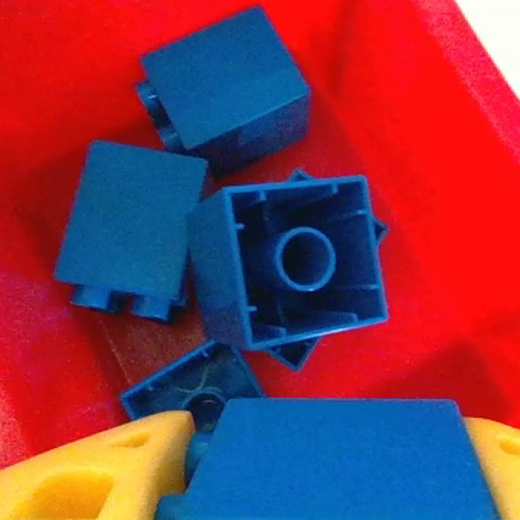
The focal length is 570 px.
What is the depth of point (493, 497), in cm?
7.1
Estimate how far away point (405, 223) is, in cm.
18.1
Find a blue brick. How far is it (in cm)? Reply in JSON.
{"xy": [126, 247], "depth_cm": 14.4}
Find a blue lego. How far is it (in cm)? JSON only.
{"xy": [308, 489], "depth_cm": 6.9}
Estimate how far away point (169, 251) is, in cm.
14.4
